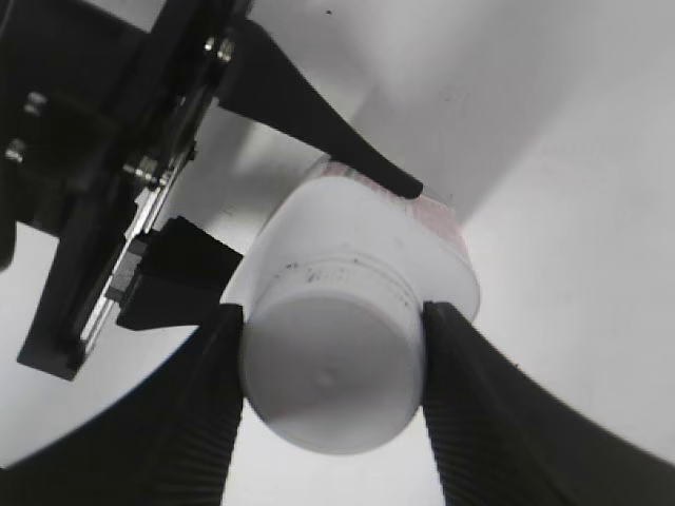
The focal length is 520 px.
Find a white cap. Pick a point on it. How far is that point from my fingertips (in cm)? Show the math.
Where the fingertips would meet: pixel (335, 342), depth ≈ 12.1 cm
White cap: pixel (333, 343), depth ≈ 9.0 cm
Ahead = object depth − fingertip depth = 9.0 − 12.1 = -3.1 cm
Right of the fingertips ≈ 0.0 cm
Down from the fingertips ≈ -0.6 cm
Straight-line distance = √(ahead² + right² + down²) = √((-3.1)² + 0.0² + (-0.6)²) = 3.2 cm
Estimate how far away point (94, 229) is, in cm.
12.5
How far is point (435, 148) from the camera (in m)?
0.204
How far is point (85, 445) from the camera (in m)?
0.068
